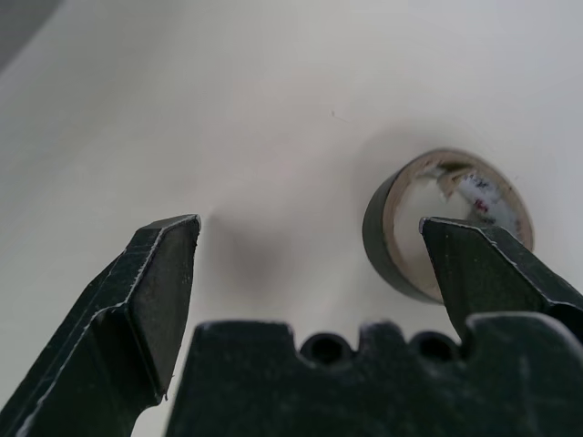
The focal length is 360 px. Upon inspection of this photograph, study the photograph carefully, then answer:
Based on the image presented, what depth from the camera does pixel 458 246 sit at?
0.09m

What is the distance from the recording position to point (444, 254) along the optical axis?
0.09 meters

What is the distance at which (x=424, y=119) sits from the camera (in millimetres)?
126

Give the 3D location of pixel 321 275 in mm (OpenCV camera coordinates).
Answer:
(11, 19, 116)

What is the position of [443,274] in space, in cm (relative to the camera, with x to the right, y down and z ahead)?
(4.0, 1.5, 9.3)

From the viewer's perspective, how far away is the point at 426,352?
0.06m

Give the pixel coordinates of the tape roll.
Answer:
(400,237)

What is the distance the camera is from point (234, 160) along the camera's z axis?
0.12 m

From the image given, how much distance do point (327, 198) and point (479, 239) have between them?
52 millimetres

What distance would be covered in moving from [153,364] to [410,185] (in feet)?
0.29

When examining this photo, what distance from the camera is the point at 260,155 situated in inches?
4.62

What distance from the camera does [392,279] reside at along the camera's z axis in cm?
11.2

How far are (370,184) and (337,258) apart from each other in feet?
0.09

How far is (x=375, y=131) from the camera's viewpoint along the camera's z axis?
0.406ft
